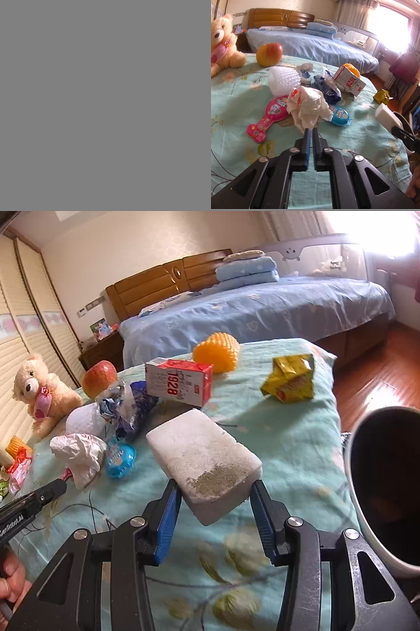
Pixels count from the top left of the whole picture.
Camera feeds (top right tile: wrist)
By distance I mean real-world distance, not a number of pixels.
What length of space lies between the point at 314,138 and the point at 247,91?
189 mm

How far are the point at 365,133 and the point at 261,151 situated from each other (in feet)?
0.637

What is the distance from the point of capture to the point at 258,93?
0.618 ft

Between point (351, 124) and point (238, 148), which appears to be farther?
point (351, 124)

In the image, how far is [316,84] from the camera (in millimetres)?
239

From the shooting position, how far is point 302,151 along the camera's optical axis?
76mm

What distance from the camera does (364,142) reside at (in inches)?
6.48

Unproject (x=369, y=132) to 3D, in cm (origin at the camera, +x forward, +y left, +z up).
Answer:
(18.7, -11.7, -5.9)

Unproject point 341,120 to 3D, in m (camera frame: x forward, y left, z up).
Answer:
(0.172, -0.047, -0.028)

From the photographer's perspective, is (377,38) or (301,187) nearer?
(301,187)

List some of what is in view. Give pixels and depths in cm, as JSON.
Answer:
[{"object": "block", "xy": [386, 116], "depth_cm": 15.8}, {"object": "crumpled white plastic bag", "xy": [309, 106], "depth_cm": 12.7}, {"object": "green floral bedspread", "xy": [234, 104], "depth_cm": 14.9}]

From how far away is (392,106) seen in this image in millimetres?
1425

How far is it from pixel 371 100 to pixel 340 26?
2311 mm

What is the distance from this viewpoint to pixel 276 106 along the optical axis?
0.529 ft

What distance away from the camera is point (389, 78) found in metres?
1.837

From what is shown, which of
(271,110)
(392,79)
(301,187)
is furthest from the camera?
(392,79)

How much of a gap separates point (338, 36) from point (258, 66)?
2.301 m

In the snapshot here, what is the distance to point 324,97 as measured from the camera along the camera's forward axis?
8.24 inches
